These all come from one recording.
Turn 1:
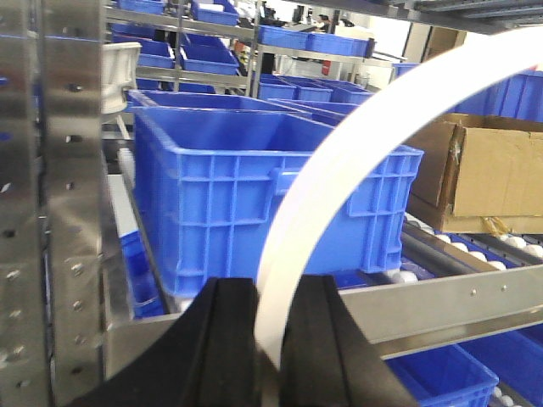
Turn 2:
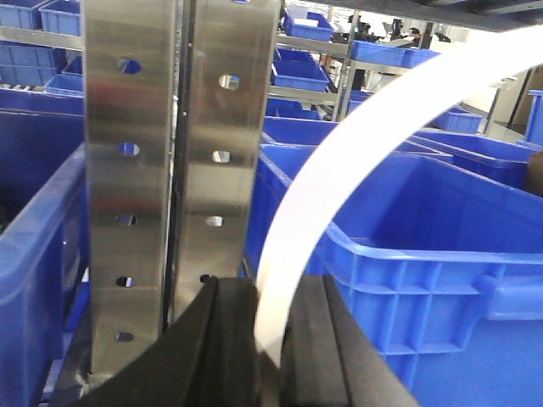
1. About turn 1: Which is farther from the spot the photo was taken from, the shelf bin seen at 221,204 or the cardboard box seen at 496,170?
The cardboard box.
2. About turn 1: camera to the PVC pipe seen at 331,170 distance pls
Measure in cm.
9.2 centimetres.
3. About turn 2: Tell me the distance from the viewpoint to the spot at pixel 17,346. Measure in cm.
22.9 centimetres.
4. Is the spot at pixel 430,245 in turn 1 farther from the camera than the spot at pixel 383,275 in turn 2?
Yes.
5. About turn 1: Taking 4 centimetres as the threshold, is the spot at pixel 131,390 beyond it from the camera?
Yes.
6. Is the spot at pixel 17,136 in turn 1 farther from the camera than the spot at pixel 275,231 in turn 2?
Yes.
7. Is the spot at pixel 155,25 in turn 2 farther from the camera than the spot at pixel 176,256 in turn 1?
No.
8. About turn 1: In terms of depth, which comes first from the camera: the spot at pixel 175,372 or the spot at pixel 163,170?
The spot at pixel 175,372.
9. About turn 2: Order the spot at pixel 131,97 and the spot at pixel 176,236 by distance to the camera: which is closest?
The spot at pixel 131,97.
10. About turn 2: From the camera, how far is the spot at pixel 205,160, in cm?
27.3 centimetres.
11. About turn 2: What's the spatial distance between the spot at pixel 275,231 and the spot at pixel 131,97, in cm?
16.9 centimetres.
